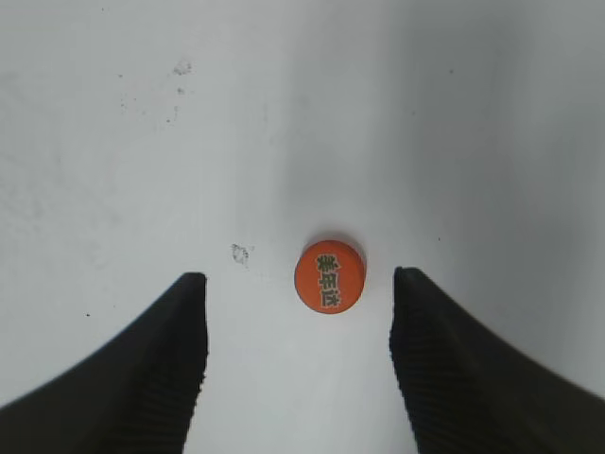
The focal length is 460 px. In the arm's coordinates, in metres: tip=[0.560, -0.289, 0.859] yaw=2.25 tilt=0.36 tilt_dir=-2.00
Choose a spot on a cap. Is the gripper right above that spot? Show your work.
Cap: at (328, 274)
Going straight down, the gripper lands at: (324, 257)
Gap right in the image ≈ 0.002 m
Gap up in the image ≈ -0.007 m
Image right, in the arm's axes = (cos(yaw), sin(yaw)) = (cos(2.25), sin(2.25)) = (-0.628, 0.778)
Image up, in the arm's axes = (-sin(yaw), cos(yaw)) = (-0.778, -0.628)
Move = gap right · image right + gap up · image up = 0.002 · (-0.628, 0.778) + (-0.007) · (-0.778, -0.628) = (0.004, 0.006) m
Target = tip + move = (0.560, -0.289) + (0.004, 0.006) = (0.564, -0.283) m
Length of the move = √(0.004² + 0.006²) = 0.007 m
Lined up (within 0.02 m)? 0.007 < 0.02, so yes
